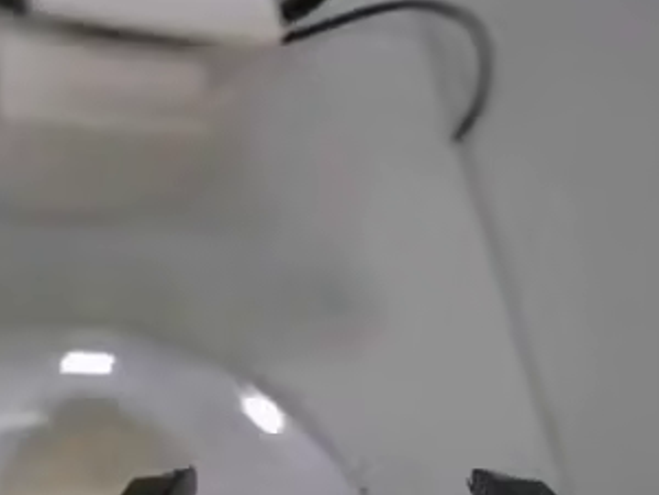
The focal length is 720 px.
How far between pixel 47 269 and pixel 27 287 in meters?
0.014

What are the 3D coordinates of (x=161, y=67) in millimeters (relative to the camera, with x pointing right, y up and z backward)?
(-78, 82, -337)

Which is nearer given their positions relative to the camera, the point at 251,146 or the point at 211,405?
the point at 211,405

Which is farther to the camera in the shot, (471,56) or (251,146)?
(471,56)

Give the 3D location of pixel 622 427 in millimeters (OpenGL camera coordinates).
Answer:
(188, -116, -460)

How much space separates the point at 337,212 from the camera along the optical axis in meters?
0.445

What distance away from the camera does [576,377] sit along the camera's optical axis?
46.8cm

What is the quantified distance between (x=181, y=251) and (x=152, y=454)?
112 millimetres

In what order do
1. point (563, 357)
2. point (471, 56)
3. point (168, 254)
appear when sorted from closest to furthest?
point (168, 254)
point (563, 357)
point (471, 56)

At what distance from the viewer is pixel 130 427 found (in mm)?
339

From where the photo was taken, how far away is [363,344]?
1.362ft

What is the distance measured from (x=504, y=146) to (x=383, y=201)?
0.389ft

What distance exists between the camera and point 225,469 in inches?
13.78

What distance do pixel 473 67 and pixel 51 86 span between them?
0.318 m

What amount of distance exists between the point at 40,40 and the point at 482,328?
0.296 metres

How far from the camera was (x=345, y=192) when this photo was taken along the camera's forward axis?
0.454 meters

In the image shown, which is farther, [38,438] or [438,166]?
[438,166]

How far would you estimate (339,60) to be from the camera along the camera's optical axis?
0.495 m

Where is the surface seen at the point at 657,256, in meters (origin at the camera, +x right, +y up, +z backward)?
(0.228, -0.007, -0.511)

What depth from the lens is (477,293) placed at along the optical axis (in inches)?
18.26

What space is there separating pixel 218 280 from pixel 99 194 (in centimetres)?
7.8

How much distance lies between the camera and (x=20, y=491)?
309mm

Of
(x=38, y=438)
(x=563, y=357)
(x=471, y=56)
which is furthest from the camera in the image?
(x=471, y=56)
